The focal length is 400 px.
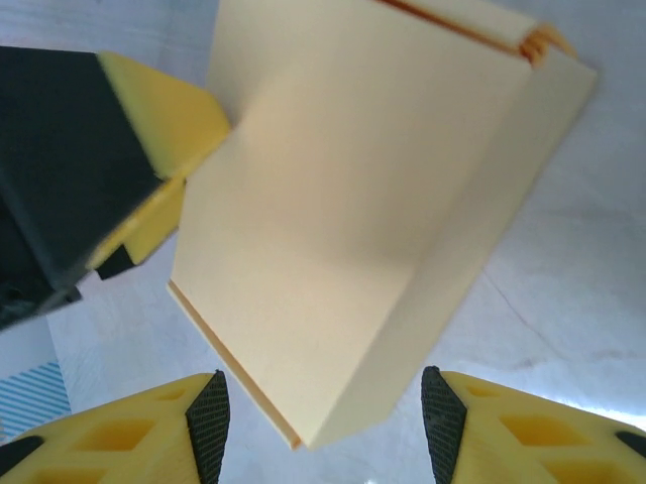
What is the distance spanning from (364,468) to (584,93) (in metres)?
0.176

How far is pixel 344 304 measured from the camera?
11.8cm

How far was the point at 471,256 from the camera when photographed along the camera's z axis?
118 mm

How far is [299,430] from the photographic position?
0.476ft

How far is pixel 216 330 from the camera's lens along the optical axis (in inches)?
6.74

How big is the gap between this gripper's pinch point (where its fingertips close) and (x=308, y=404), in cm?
5.1

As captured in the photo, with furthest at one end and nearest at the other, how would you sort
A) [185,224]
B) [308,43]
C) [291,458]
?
1. [291,458]
2. [185,224]
3. [308,43]

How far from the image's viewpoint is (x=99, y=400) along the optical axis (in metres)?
0.477

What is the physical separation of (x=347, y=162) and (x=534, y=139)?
0.047m

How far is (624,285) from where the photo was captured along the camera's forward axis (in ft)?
0.346

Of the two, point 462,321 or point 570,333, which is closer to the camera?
point 570,333

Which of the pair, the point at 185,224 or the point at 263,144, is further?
the point at 185,224

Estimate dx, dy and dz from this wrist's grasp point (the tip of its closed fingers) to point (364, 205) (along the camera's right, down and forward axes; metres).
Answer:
(0.011, -0.045, 0.014)

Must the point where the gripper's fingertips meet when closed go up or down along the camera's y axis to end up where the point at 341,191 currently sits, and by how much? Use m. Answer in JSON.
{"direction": "up", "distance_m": 0.050}

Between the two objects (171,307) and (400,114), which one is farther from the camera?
(171,307)

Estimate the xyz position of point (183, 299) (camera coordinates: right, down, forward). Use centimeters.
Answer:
(-6.4, 2.7, 18.6)

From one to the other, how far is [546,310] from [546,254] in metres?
0.017

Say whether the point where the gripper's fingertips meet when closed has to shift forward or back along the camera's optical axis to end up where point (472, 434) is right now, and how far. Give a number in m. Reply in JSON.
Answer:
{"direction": "back", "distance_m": 0.030}

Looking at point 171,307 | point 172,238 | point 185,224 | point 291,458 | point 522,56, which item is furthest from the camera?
point 171,307

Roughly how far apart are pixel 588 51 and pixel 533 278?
0.207 feet

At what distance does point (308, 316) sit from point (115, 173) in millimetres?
70

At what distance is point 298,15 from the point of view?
109 millimetres

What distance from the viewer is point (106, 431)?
0.069 m

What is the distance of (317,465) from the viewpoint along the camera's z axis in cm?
21.1

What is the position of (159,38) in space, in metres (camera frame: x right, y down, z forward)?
(-0.093, -0.121, 0.231)

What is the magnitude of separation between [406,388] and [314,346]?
0.178 ft

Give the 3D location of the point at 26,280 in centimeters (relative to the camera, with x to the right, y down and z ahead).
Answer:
(-7.2, 0.9, 9.7)
